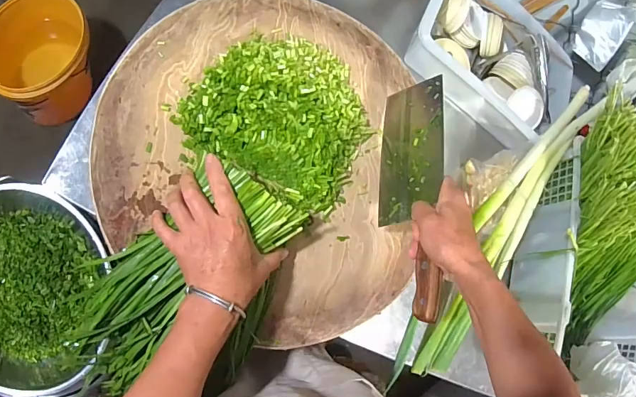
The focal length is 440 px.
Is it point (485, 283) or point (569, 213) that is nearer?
point (485, 283)

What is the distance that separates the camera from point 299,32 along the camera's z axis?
0.567m

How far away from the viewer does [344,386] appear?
467 mm

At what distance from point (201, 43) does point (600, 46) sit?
31.74 inches

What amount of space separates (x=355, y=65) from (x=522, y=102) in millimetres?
344

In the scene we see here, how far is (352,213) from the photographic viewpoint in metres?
0.570

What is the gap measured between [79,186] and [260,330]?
0.992 ft

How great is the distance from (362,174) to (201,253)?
25.2 centimetres

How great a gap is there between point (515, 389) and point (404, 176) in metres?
0.287

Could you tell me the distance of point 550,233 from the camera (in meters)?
0.692

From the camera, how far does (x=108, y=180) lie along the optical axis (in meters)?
0.459

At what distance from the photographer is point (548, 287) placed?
26.10 inches

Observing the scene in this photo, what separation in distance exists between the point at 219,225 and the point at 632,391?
822 mm

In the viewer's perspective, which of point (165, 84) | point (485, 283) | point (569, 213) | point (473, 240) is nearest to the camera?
point (485, 283)

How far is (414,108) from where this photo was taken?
56.5 cm

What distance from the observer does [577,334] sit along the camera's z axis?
811 mm

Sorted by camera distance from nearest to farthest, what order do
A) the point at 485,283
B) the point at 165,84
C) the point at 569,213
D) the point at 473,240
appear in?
the point at 485,283
the point at 473,240
the point at 165,84
the point at 569,213

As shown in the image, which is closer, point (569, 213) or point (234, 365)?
point (234, 365)

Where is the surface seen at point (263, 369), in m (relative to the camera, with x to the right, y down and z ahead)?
(-0.076, 0.242, 0.587)

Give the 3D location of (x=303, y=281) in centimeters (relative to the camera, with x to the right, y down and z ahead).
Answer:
(-1.8, 10.2, 53.7)

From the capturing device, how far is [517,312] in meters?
0.384

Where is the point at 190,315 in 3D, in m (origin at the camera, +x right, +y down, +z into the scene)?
(-0.117, 0.108, 0.383)

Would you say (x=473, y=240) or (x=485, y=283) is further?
(x=473, y=240)
